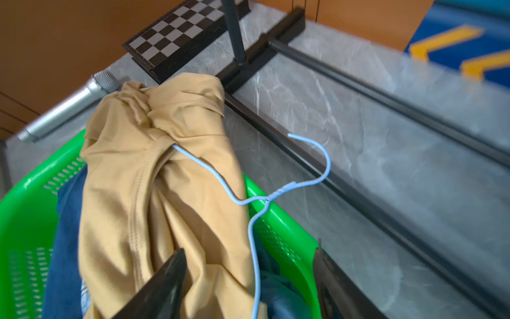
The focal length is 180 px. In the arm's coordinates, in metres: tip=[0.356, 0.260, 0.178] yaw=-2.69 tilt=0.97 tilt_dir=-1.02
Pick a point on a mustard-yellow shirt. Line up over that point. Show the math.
Mustard-yellow shirt: at (164, 179)
Where the gripper would land: (267, 259)
Error right in the picture ≈ -0.106 m
Error up in the picture ≈ 0.071 m
Picture right, in the arm's axes = (cos(yaw), sin(yaw)) = (cos(-2.69), sin(-2.69)) = (-0.900, -0.436)
Picture up, in the arm's axes = (-sin(yaw), cos(yaw)) = (0.436, -0.900)
Move = error right × picture right + error up × picture up = -0.106 × (-0.900, -0.436) + 0.071 × (0.436, -0.900) = (0.126, -0.018) m
New position = tip + move = (0.356, 0.260) + (0.126, -0.018) = (0.482, 0.242) m
Length of the move = √(0.126² + (-0.018)²) = 0.127 m
Already lined up (within 0.02 m)? 0.127 ≥ 0.02, so no
